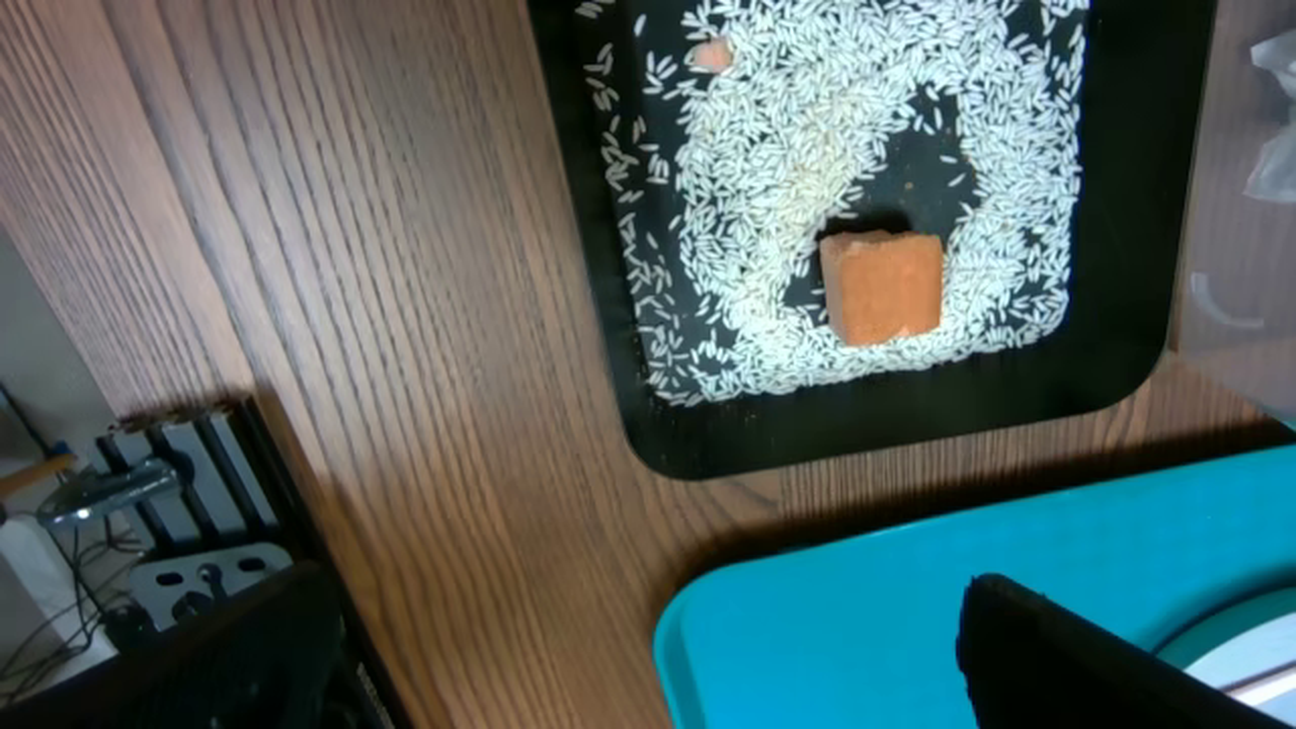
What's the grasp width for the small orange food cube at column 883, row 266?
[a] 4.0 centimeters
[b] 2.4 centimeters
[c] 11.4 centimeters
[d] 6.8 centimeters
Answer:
[a] 4.0 centimeters
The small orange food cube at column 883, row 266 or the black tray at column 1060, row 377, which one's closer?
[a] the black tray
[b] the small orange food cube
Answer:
[b] the small orange food cube
